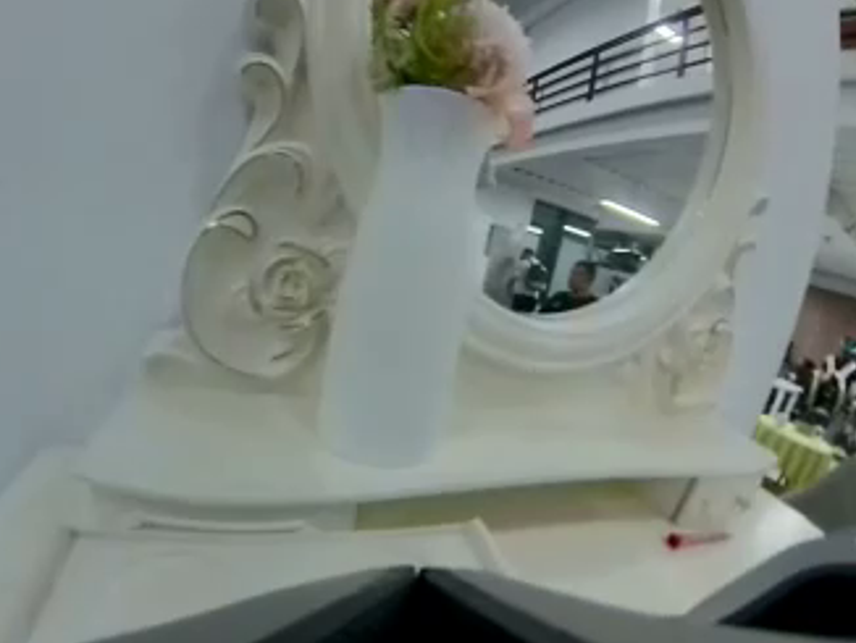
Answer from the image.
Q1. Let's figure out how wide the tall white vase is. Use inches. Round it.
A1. about 3 inches

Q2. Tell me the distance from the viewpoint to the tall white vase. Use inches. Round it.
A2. about 9 inches

